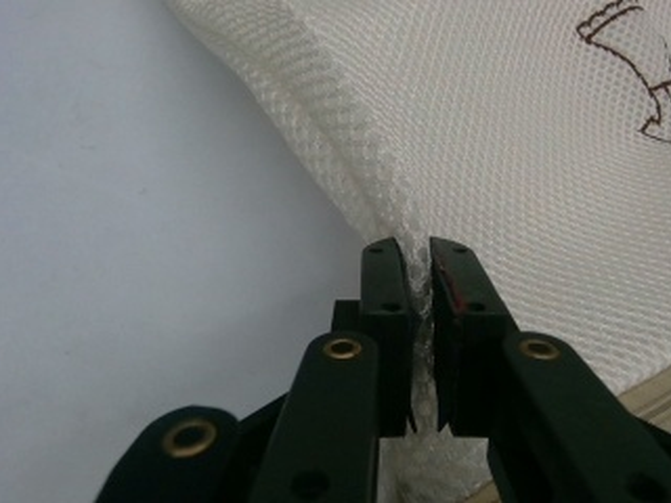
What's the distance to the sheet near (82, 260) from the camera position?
15.8 cm
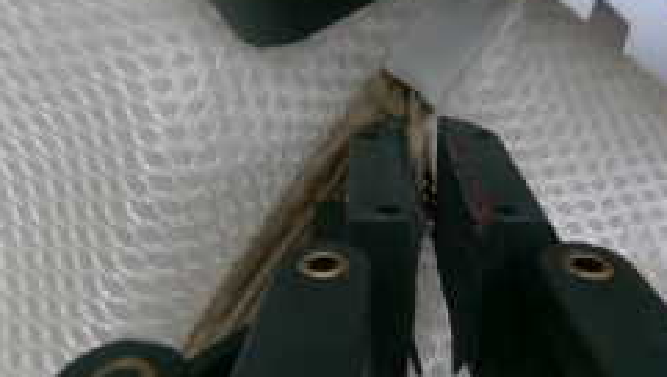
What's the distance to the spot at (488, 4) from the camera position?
12.4 cm
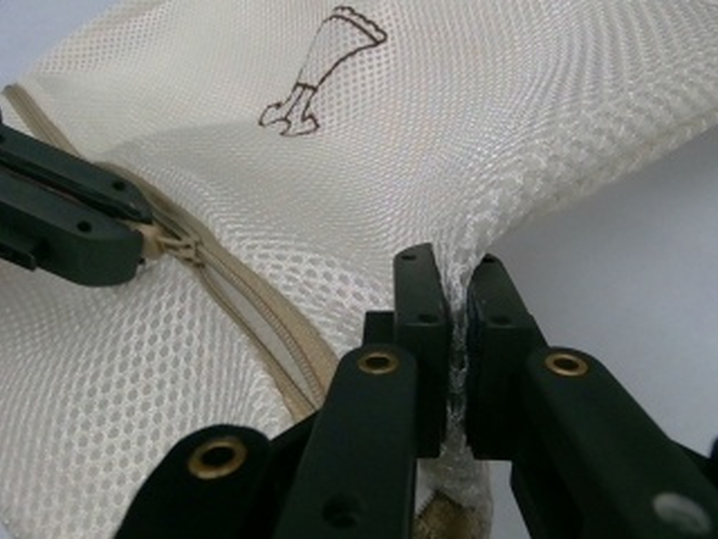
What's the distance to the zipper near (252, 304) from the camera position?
14.1 cm
